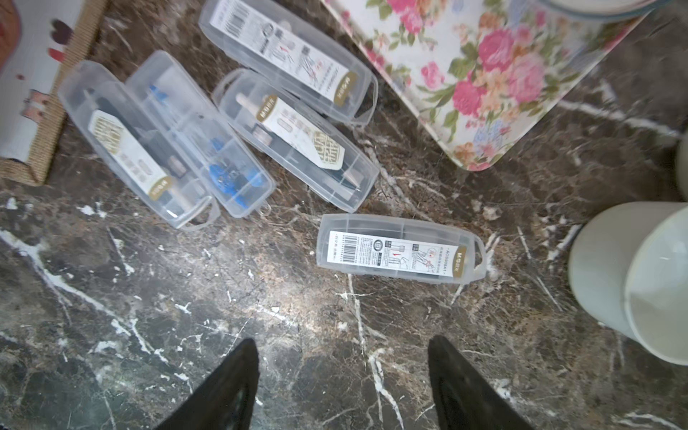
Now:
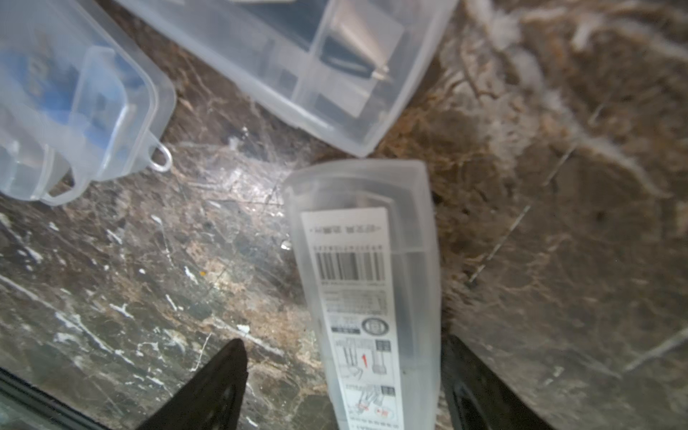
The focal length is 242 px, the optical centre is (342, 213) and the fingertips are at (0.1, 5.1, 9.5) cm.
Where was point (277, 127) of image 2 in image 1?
[317, 201]
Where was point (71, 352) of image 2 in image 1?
[101, 362]
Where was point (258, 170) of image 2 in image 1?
[305, 218]
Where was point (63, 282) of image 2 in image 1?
[142, 289]
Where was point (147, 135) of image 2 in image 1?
[263, 201]
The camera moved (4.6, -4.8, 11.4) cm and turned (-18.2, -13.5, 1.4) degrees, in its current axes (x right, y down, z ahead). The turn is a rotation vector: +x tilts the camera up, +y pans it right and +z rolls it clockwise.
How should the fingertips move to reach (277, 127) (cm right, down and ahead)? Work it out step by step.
Same point in image 1: (317, 201)
Lens distortion: small
Corrected for the turn = (317, 201) rotated by (18.2, 13.5, -1.4) degrees = (374, 119)
Shift in x = 374 - 277 = 97 px
Pixels from centre = 374 - 342 = 32 px
Depth = (focal length * move right - pixels from centre * move ahead) / shift = (242 * 4.6 - 32 * 11.4) / 97 = (1113.2 - 364.8) / 97 = 748.4 / 97 = 7.7 cm
Right of the camera = (x - centre x) * depth / focal length = (277 - 342) * 7.7 / 242 = -2.1 cm
Down from the camera = (y - centre y) * depth / focal length = (127 - 213) * 7.7 / 242 = -2.7 cm
From the fingertips = (right, down, depth) - fingertips = (-2.1, -2.7, 7.7) - (0.1, 5.1, 9.5) = (-2.2, -7.8, -1.8) cm
Between the fingers? no
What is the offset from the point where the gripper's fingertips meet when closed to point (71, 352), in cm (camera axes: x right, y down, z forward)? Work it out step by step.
Same point in image 1: (101, 362)
Lens distortion: small
Corrected for the turn = (101, 362) rotated by (18.2, 13.5, -1.4) degrees = (215, 260)
Shift in x = 215 - 71 = 144 px
Pixels from centre = 215 - 342 = -127 px
Depth = (focal length * move right - pixels from centre * move ahead) / shift = (242 * 4.6 - (-127) * 11.4) / 144 = (1113.2 - (-1447.8)) / 144 = 2561 / 144 = 17.8 cm
Right of the camera: about -20.1 cm
Down from the camera: about 9.6 cm
From the fingertips = (right, down, depth) - fingertips = (-20.1, 9.6, 17.8) - (0.1, 5.1, 9.5) = (-20.2, 4.5, 8.3) cm
Between the fingers? no
